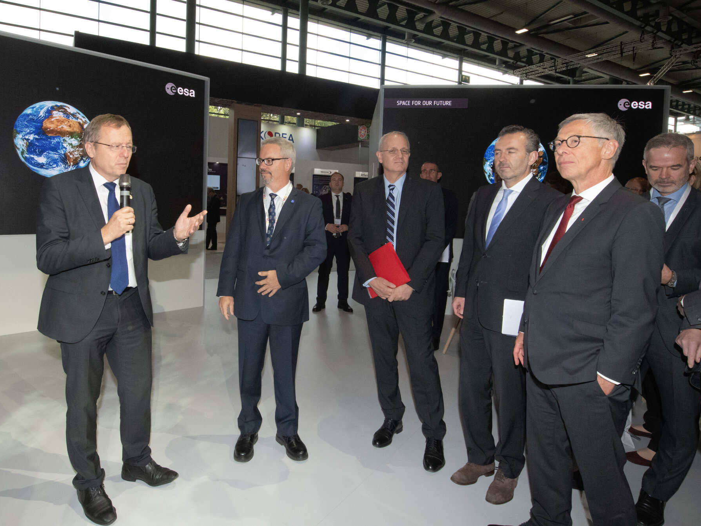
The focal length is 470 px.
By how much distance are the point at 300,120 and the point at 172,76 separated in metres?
15.3

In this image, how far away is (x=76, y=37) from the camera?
6918 millimetres

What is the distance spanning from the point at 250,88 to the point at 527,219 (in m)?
8.15

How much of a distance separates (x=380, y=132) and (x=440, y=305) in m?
2.18

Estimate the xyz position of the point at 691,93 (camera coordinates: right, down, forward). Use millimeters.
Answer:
(14544, -7214, 19947)

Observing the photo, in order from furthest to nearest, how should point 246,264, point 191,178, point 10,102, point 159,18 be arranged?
point 159,18
point 191,178
point 10,102
point 246,264

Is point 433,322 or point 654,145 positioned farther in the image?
point 433,322

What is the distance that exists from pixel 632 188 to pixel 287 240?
3.43 metres

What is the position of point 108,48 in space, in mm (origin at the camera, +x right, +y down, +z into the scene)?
(-3748, -3329, 7391)

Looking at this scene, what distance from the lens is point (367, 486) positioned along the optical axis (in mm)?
2470

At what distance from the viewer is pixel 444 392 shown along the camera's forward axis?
3795 millimetres

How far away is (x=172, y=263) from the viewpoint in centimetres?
603

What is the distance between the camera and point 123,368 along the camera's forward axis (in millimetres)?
2293

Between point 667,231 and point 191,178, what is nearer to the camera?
point 667,231

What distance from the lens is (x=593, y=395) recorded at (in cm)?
167

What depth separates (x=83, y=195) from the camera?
6.86 ft

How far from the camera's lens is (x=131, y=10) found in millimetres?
13827

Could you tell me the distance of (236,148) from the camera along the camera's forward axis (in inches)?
471

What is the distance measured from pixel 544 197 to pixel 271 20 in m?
16.2

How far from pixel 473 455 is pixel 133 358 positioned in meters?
1.81

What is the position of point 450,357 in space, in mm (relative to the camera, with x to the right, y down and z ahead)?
(999, 943, 4712)

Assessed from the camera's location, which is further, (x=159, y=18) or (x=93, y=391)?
(x=159, y=18)

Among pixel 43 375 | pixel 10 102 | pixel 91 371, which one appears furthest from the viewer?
pixel 10 102
